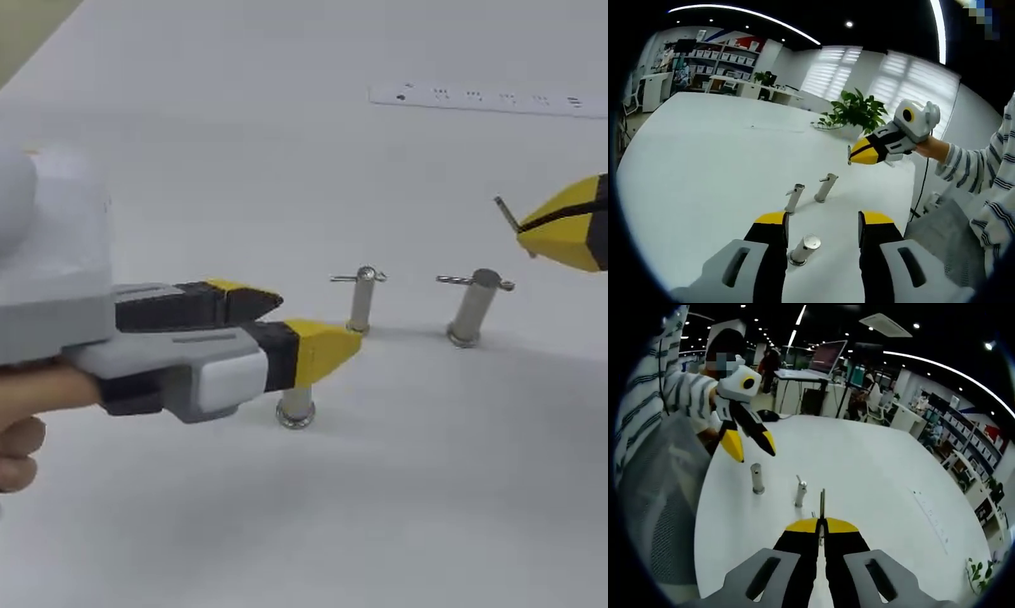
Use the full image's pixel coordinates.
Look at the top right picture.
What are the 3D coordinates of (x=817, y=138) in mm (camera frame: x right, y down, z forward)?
(-19, -82, 658)

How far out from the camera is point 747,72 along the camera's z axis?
11.612ft

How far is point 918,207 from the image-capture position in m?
1.784

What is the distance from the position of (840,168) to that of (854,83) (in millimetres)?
2888

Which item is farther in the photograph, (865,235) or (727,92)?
(727,92)

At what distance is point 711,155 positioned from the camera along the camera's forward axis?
22.7cm

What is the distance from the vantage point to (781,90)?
305.3 centimetres

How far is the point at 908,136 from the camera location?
0.720ft

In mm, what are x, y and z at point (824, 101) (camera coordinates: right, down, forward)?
(82, -1386, 3297)

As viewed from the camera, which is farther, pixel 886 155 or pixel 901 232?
pixel 901 232

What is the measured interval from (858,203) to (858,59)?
3.383 m

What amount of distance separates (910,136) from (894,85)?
2.613m

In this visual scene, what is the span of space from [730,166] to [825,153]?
350mm

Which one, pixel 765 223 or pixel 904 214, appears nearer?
pixel 765 223

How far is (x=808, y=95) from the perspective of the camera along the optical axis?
3686mm

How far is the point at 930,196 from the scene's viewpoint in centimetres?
135.1

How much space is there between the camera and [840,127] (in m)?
0.885
